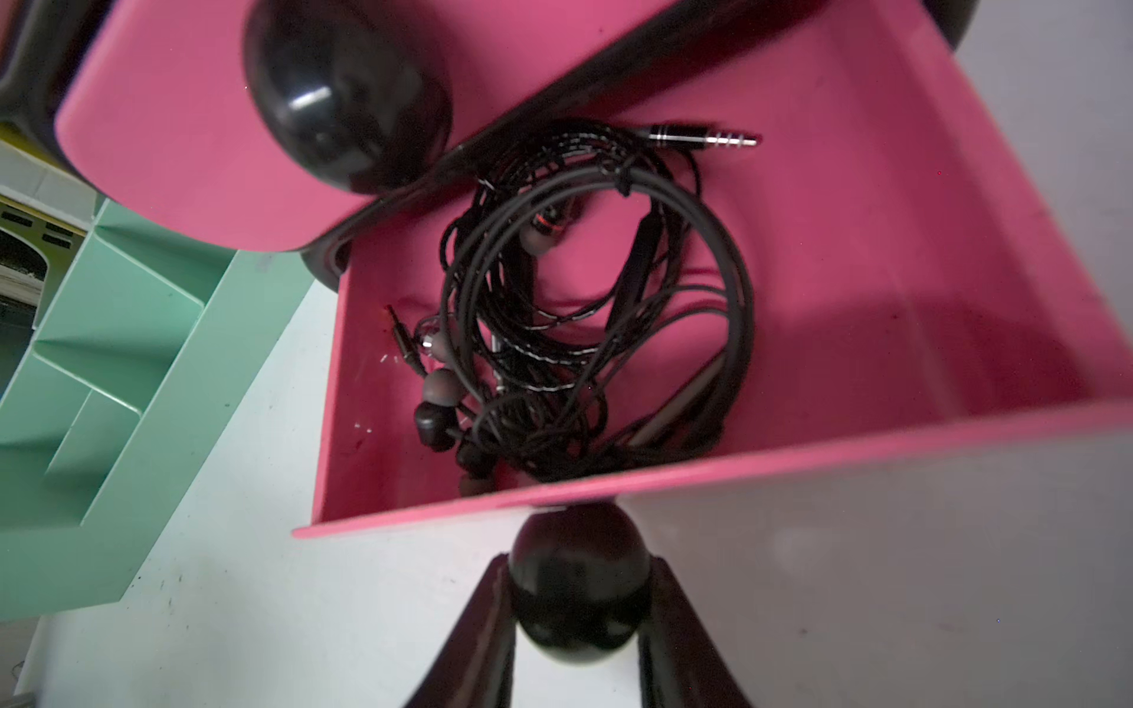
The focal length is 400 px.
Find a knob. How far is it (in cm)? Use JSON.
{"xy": [579, 606], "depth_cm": 7.7}
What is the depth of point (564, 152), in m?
0.12
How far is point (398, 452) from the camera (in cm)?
14.1
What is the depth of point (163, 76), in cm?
7.3
